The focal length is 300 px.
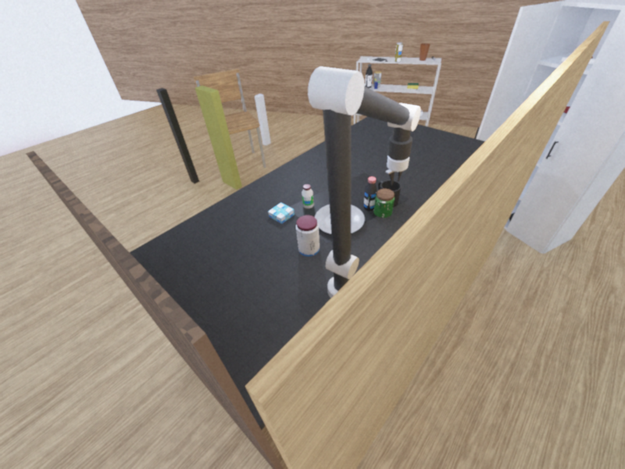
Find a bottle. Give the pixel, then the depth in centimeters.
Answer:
[307,197], 130.6 centimeters

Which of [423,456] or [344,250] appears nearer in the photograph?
[344,250]

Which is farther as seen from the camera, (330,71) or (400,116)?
(400,116)

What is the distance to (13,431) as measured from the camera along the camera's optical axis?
1.425 metres

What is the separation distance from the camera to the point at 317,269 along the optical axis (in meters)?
1.083

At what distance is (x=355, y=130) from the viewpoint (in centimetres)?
192.4

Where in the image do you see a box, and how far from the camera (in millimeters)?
[281,213], 1285 millimeters

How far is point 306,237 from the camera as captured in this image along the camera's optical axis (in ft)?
3.467

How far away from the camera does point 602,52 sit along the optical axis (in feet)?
4.757

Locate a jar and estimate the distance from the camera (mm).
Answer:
(308, 235), 1052 mm

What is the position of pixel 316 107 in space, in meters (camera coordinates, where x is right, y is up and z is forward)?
(0.008, 0.237, 0.557)

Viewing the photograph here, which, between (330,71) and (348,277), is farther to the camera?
(348,277)

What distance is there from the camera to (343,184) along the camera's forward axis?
663 millimetres

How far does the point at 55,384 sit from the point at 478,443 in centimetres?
210.3

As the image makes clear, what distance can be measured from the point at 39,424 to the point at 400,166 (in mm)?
2027

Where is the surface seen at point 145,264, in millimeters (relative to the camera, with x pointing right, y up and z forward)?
(-638, -115, 1143)

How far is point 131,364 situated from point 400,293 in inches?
69.43

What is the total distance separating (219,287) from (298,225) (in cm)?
34.8

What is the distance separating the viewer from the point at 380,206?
4.041 feet

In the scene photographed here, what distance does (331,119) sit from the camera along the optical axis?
0.556m
